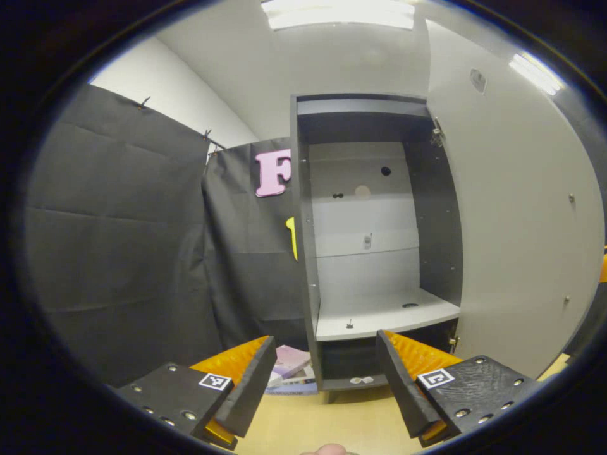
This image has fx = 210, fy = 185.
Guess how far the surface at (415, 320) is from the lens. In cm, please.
37.6
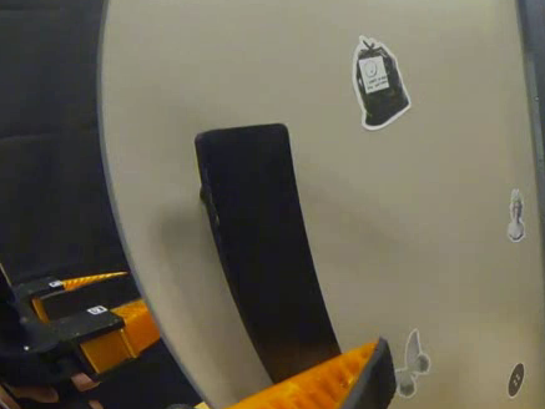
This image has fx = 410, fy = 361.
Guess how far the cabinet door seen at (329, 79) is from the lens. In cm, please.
17.5
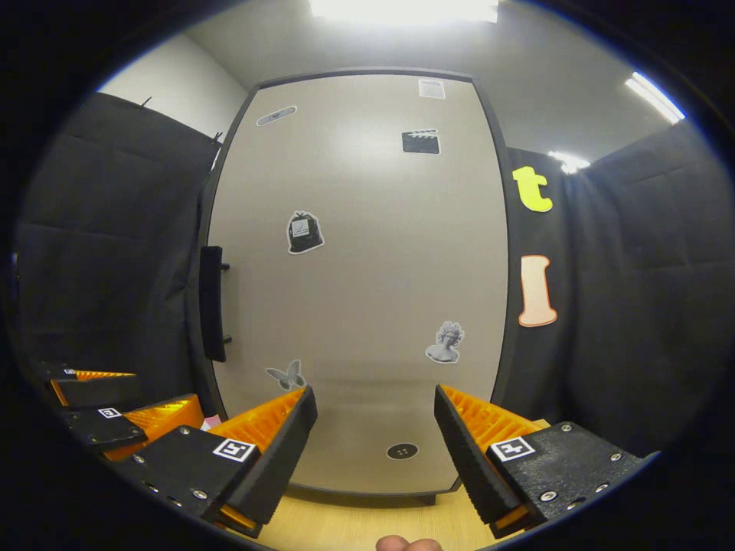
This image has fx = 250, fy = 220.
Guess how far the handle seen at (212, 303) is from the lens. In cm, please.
21.9
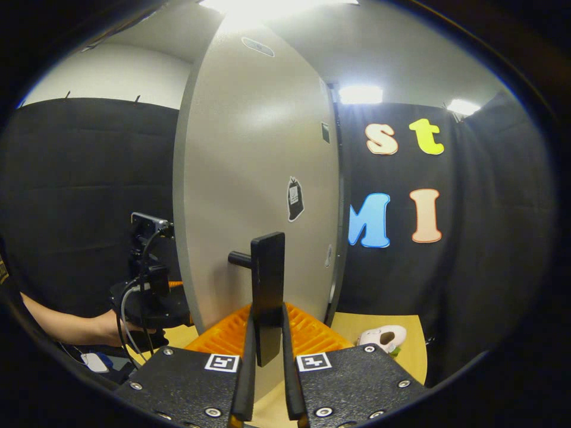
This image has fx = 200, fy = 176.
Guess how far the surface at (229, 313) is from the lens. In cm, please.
12.1
